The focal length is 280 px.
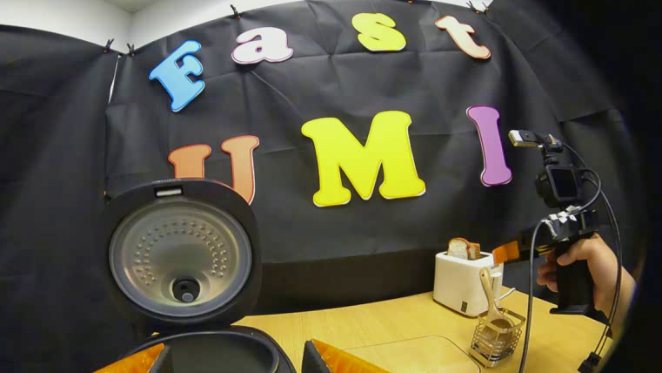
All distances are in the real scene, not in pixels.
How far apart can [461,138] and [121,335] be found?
53.17 inches

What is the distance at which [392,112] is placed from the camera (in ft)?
2.693

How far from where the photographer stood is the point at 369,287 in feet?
2.589

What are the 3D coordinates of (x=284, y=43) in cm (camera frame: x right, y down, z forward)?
(-11.4, -59.3, 87.5)

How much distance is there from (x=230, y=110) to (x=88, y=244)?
697 mm

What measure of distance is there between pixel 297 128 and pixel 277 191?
0.225 metres

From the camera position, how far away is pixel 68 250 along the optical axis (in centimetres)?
53.4

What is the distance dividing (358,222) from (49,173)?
996 mm

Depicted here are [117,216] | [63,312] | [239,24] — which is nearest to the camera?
[117,216]

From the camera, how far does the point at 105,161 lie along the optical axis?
2.450 feet

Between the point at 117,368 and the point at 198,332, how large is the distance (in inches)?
10.58

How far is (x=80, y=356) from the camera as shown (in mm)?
427

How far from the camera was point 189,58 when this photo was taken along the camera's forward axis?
865 mm

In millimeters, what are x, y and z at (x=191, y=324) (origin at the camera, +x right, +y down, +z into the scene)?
(-178, 210, 292)

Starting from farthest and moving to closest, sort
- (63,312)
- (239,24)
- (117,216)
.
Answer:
(239,24), (63,312), (117,216)

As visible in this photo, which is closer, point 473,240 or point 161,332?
point 161,332

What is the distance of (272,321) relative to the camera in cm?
67.4

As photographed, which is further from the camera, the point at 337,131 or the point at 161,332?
the point at 337,131

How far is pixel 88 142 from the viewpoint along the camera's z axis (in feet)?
2.263

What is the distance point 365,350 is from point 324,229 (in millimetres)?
401

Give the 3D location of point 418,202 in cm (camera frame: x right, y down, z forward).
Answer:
(26.6, 4.4, 80.0)

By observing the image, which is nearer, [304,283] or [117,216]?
[117,216]

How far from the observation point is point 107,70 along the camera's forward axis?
802 millimetres
